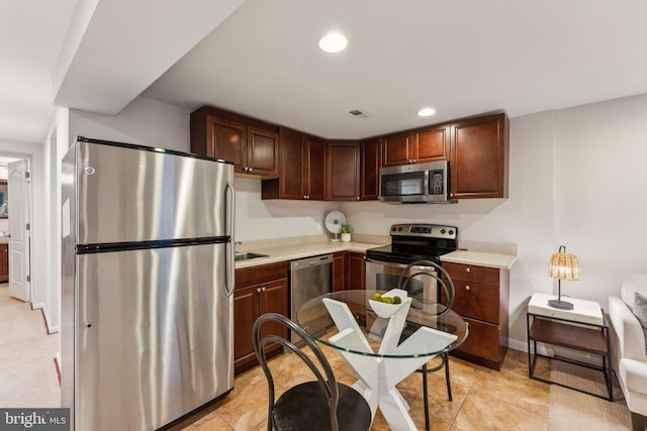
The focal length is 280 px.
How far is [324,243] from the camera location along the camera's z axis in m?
3.87

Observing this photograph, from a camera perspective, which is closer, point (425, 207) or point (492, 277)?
point (492, 277)

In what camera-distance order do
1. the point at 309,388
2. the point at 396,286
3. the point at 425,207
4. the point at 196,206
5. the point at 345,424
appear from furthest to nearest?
the point at 425,207
the point at 396,286
the point at 196,206
the point at 309,388
the point at 345,424

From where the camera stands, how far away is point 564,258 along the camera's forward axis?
235 cm

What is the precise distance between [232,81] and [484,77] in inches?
71.1

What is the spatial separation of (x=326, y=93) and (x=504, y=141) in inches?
69.7

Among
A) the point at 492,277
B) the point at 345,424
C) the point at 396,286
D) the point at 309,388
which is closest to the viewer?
the point at 345,424

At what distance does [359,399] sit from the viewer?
1368 mm

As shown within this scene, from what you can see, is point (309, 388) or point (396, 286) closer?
point (309, 388)

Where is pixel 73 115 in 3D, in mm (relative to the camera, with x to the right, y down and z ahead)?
(-1827, -731, 2080)

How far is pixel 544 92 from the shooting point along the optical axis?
228 cm

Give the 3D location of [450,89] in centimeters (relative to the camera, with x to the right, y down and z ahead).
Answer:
(99, -98, 221)

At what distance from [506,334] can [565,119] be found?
83.5 inches

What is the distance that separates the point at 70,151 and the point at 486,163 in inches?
126

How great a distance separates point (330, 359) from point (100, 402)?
174 cm

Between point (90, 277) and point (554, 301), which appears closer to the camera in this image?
point (90, 277)

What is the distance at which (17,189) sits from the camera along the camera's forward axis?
4.31m

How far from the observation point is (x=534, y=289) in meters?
2.76

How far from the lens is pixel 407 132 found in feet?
10.7

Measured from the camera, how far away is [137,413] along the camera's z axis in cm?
164

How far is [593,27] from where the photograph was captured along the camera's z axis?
1.48 meters

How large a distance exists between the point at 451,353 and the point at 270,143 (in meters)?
2.76

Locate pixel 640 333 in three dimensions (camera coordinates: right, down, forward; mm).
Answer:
(1940, 724, 1744)
